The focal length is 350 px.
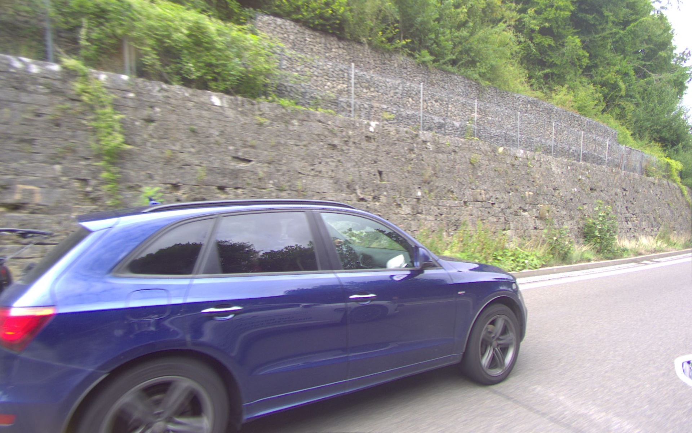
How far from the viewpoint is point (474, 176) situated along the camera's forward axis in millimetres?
10949

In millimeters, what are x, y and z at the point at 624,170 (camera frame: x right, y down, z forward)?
(14190, -2408, 18248)

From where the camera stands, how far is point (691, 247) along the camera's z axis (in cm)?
1846

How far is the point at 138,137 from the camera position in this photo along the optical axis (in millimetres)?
6316

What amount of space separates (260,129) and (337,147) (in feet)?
6.09

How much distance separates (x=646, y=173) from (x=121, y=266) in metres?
27.5

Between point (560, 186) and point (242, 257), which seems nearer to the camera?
point (242, 257)

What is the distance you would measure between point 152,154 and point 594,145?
20.7 m

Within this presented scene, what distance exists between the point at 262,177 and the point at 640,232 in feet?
62.5

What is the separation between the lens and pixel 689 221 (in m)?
23.7

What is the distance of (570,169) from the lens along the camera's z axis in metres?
14.7

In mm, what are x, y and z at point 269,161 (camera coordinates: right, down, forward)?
(-1679, -1179, 7555)

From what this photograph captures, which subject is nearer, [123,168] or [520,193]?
[123,168]

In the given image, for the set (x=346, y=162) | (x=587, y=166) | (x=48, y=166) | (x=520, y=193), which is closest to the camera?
(x=48, y=166)

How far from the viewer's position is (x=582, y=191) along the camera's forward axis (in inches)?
582

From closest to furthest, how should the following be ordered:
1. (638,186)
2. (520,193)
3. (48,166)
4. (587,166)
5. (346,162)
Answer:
(48,166) → (346,162) → (520,193) → (587,166) → (638,186)

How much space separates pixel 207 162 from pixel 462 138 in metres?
7.87

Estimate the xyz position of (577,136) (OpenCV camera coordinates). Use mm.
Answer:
(10485, -3607, 16224)

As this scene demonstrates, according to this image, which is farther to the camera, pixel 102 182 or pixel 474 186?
pixel 474 186

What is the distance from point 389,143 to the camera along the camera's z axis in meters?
9.39

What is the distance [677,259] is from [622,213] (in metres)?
3.74

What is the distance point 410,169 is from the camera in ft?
31.4

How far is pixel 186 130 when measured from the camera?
6735 millimetres
